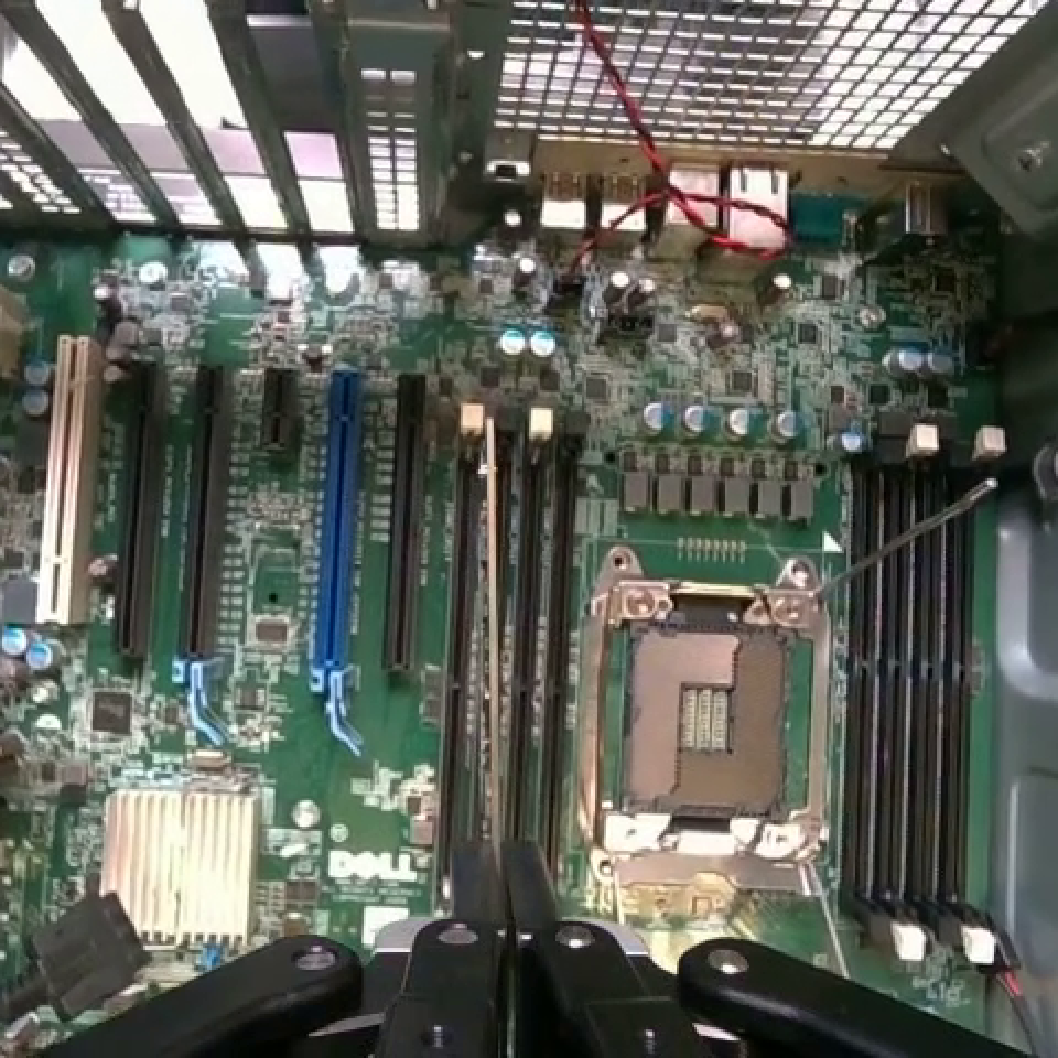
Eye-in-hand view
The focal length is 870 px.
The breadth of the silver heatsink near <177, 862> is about 4 cm.
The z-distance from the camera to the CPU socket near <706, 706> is 27 cm.
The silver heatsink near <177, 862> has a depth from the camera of 26 cm.
